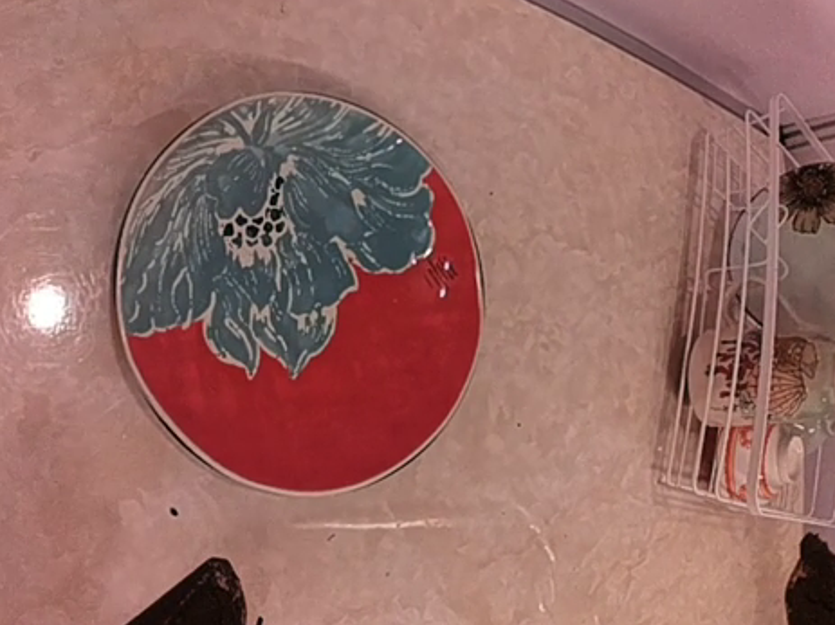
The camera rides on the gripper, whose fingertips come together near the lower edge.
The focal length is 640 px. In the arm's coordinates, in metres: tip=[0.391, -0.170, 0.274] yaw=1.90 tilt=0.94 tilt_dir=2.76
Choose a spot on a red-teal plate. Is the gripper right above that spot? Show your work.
Red-teal plate: at (298, 271)
Where the gripper would land: (168, 463)
Gap right in the image ≈ 0.063 m
Gap up in the image ≈ 0.104 m
Image right, in the arm's axes = (cos(yaw), sin(yaw)) = (cos(1.90), sin(1.90)) = (-0.323, 0.946)
Image up, in the arm's axes = (-sin(yaw), cos(yaw)) = (-0.946, -0.323)
Move = gap right × image right + gap up × image up = 0.063 × (-0.323, 0.946) + 0.104 × (-0.946, -0.323) = (-0.119, 0.026) m
Target = tip + move = (0.391, -0.170) + (-0.119, 0.026) = (0.272, -0.144) m
Distance to move = √((-0.119)² + 0.026²) = 0.122 m
Lined up (within 0.02 m)? 0.122 ≥ 0.02, so no
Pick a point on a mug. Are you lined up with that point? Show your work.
Mug: at (816, 382)
Where the gripper would land: (168, 463)
Gap right in the image ≈ 0.430 m
Gap up in the image ≈ 0.040 m
Image right, in the arm's axes = (cos(yaw), sin(yaw)) = (cos(1.90), sin(1.90)) = (-0.323, 0.946)
Image up, in the arm's axes = (-sin(yaw), cos(yaw)) = (-0.946, -0.323)
Move = gap right × image right + gap up × image up = 0.430 × (-0.323, 0.946) + 0.040 × (-0.946, -0.323) = (-0.177, 0.394) m
Target = tip + move = (0.391, -0.170) + (-0.177, 0.394) = (0.214, 0.224) m
Distance to move = √((-0.177)² + 0.394²) = 0.432 m
Lined up (within 0.02 m)? 0.432 ≥ 0.02, so no
